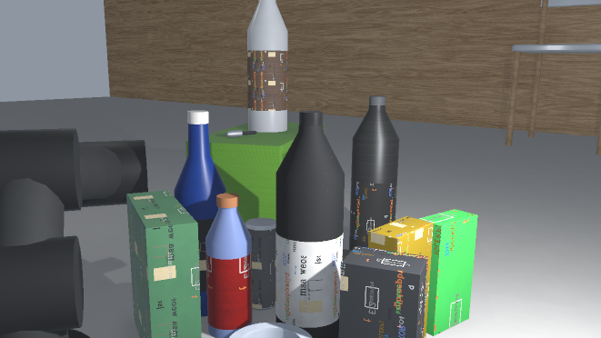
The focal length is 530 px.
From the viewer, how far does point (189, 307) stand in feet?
2.016

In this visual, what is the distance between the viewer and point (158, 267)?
0.590 metres

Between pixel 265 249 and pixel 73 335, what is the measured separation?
0.910ft

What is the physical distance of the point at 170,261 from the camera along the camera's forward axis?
594 millimetres

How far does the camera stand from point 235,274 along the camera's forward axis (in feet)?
2.285

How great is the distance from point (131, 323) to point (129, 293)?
0.337 feet

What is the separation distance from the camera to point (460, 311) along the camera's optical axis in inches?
29.95

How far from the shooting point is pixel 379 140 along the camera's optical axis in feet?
3.121

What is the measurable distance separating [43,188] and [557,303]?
0.768m

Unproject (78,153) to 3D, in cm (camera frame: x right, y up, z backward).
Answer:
(-29.6, 2.1, -70.2)

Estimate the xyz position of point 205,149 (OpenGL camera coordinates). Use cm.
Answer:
(-13.6, 2.8, -75.6)

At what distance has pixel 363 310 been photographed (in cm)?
58.4

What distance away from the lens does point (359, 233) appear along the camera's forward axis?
996 mm

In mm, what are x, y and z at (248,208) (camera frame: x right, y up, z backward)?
(-84, -65, -856)

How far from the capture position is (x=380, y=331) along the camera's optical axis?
1.907ft
